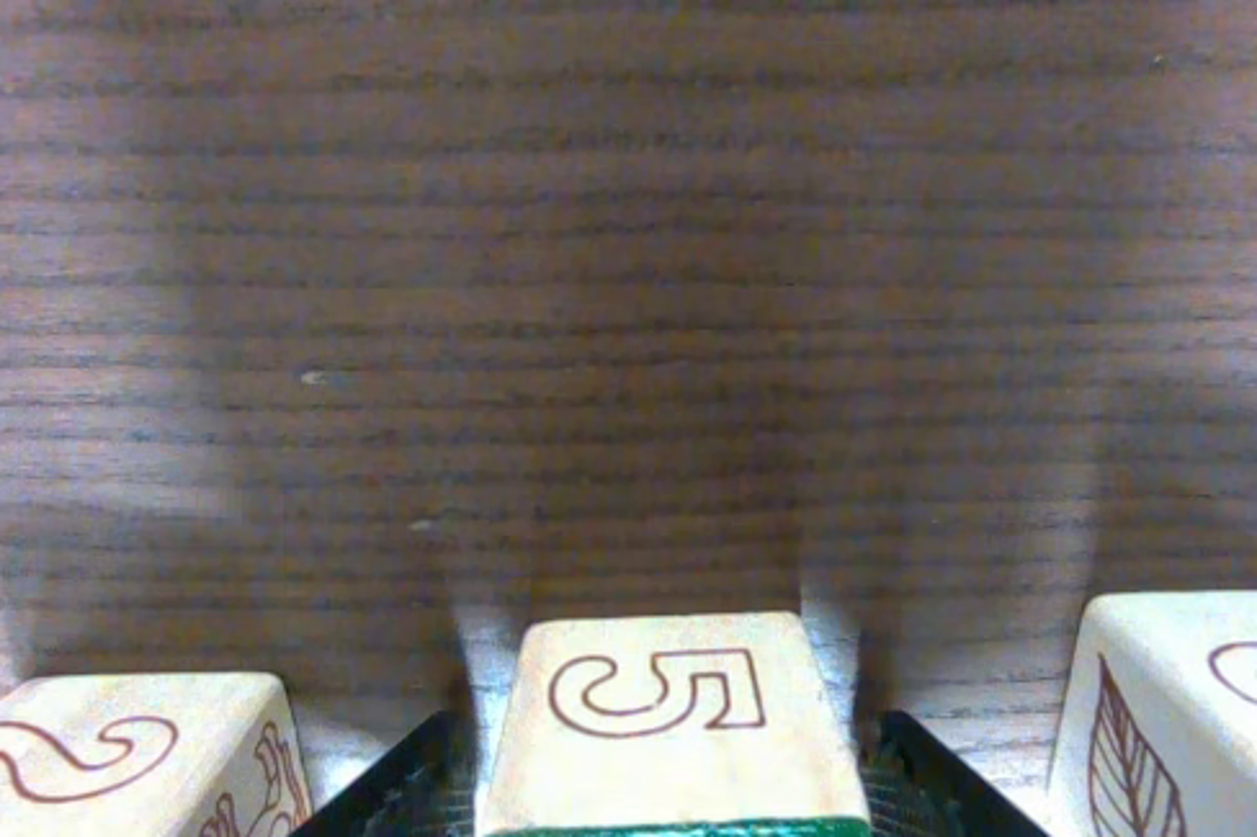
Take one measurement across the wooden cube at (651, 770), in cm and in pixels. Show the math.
Real span ≈ 2.9 cm
Edge pixels: (495, 770), (853, 770)
Span in the image = 853 - 495 = 358 px
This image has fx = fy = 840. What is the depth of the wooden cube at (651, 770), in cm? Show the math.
Depth = focal length · real span / span in the image = 840 · 2.9 / 358 = 6.8 cm
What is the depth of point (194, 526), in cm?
8.4
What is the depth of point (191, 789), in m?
0.075
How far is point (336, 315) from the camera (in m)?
0.078
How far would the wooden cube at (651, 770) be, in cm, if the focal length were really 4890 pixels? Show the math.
Depth = focal length · real span / span in the image = 4890 · 2.9 / 358 = 39.6 cm
